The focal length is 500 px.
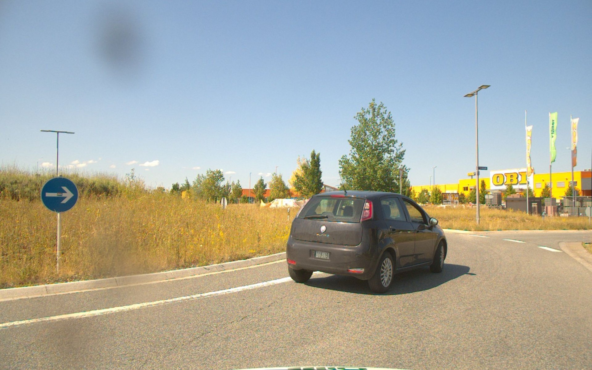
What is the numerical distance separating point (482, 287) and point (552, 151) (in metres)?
43.6

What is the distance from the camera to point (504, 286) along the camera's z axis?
7.90m

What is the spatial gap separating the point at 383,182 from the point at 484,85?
2395 cm

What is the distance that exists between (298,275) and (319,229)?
904 mm

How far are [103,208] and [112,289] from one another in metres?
6.95

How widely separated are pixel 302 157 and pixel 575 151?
124 ft

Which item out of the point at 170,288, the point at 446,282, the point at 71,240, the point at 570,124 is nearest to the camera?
the point at 170,288

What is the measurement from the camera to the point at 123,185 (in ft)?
55.6

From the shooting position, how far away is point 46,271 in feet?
26.4

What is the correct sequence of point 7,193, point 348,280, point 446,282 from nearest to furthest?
1. point 348,280
2. point 446,282
3. point 7,193

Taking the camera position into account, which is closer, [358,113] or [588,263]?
[588,263]

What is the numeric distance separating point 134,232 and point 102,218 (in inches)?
61.2

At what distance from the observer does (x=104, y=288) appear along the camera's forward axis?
7.52 m

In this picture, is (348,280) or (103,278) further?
(103,278)

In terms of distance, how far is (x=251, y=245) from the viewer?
11441 mm

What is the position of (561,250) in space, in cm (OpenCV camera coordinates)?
(726, 181, 1388)

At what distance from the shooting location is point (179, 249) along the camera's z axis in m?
9.83

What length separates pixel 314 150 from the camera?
186 feet

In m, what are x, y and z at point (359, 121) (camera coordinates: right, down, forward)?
(6.08, -6.00, 51.77)

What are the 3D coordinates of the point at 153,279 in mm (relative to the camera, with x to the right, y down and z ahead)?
(-2415, 1532, 8172)

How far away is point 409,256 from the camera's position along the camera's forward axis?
7.99 meters

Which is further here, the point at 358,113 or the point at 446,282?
the point at 358,113

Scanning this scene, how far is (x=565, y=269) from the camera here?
9.95 meters
